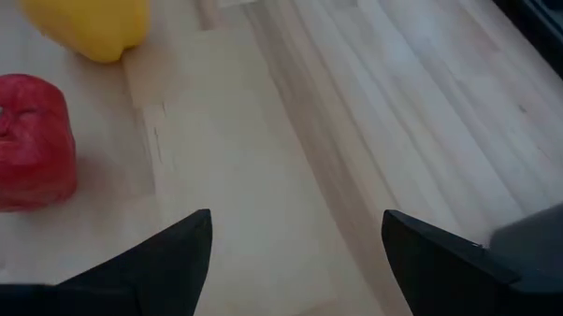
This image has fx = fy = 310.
Input: Assuming grippers parked at each side edge of the image and the closer one picks things up, will the right gripper pick up the yellow pepper near (x=99, y=27)?
Output: No.
Input: Which image direction, right or left, takes a centred tool toward the yellow pepper near (x=99, y=27)?
Output: Left.
Input: With 12 o'clock as straight ahead, which is closer to the direction of the red pepper near (x=22, y=148) for a viewer at the camera looking where it looks: 9 o'clock or 3 o'clock?
Output: 9 o'clock.
